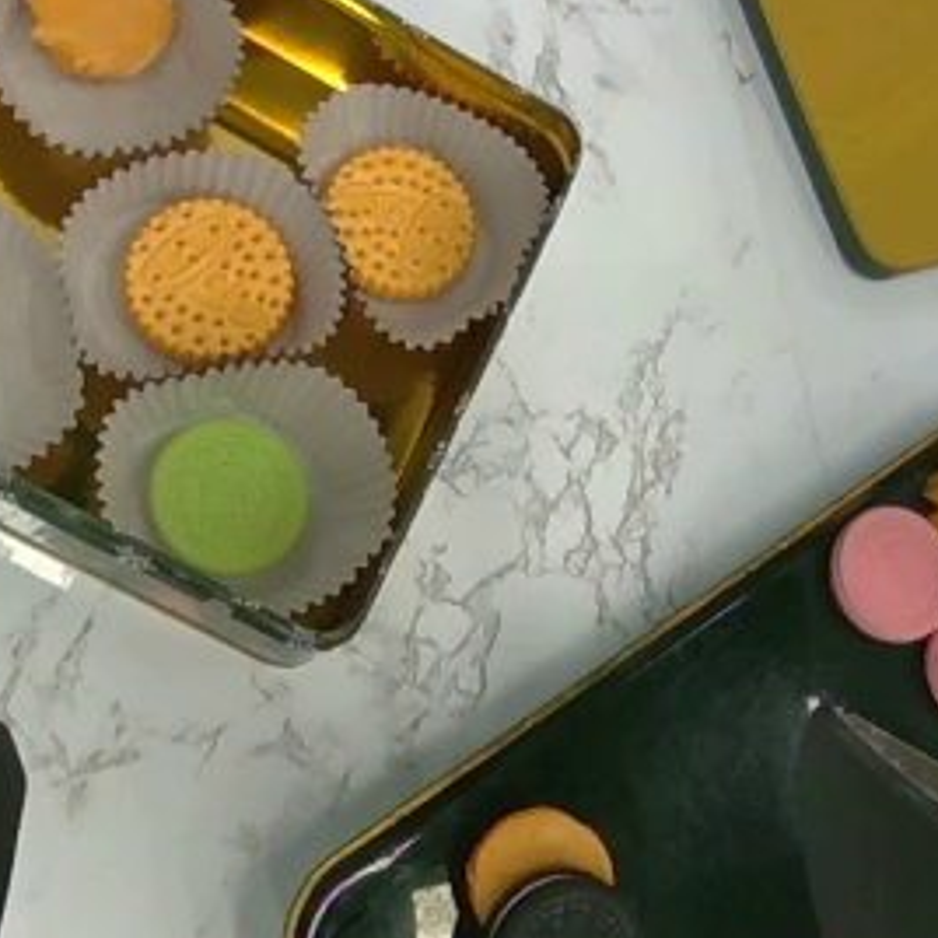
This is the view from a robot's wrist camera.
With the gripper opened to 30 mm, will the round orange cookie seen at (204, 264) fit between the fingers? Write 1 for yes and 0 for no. 0
